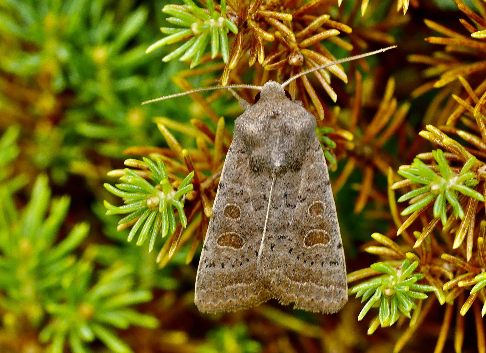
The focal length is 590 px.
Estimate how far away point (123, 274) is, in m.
0.05
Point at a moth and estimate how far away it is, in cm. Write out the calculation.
Position in the image: (273, 213)
Edge pixels: (269, 298), (277, 82)
Size in pixels = √((277 - 269)² + (298 - 82)²) = 216 px
True size ≈ 1.6 cm
Distance from the camera = focal length · true size / size in pixels = 590 · 1.6 / 216 = 4.4 cm
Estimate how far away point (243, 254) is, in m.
0.05
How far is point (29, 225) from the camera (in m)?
0.05
